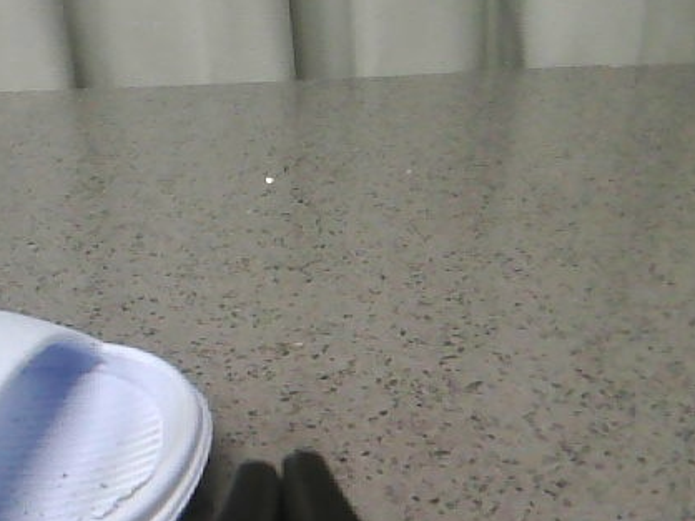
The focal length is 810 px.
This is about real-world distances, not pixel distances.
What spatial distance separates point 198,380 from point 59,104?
1.240ft

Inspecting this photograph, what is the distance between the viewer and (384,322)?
0.296 metres

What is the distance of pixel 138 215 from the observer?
1.283 feet

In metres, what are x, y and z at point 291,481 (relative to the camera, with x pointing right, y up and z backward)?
(-0.007, -0.028, -0.102)

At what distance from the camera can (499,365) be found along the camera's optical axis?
0.885 feet

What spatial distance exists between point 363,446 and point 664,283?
149 millimetres

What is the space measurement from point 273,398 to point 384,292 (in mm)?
78

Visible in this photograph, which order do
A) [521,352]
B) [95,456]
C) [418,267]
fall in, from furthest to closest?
[418,267]
[521,352]
[95,456]

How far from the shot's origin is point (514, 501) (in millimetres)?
213

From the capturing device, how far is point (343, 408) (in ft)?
0.819

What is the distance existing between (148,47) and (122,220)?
0.271 meters

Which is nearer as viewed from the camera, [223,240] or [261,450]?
[261,450]

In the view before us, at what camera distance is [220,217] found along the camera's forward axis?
1.267 ft

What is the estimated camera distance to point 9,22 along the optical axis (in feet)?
1.933

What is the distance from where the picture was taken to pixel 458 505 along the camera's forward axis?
0.212 metres

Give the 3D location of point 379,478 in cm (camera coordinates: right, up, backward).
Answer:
(0.9, -6.0, -22.2)

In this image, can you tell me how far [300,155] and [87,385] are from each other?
25.1 centimetres

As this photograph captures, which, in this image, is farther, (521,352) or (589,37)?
(589,37)

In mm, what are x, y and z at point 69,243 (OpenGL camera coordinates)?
(-127, 8, -363)

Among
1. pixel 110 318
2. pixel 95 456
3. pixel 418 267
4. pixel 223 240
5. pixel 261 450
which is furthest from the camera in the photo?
pixel 223 240

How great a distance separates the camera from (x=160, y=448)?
196mm

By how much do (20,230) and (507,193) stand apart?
23.4 cm

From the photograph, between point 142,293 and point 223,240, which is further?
point 223,240
